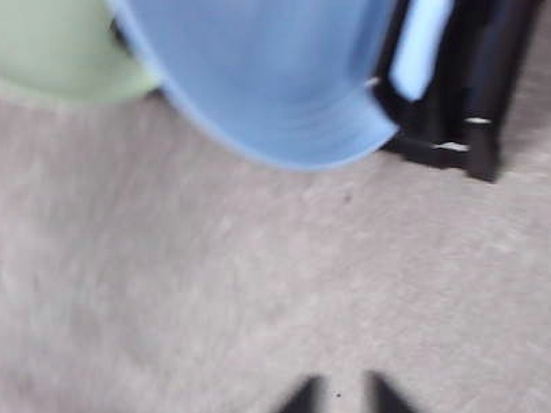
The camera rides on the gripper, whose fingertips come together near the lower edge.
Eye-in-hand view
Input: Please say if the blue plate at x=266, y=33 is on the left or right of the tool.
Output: left
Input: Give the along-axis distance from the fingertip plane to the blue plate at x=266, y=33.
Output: 191 mm
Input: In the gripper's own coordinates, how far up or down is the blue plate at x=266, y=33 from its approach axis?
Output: up by 62 mm
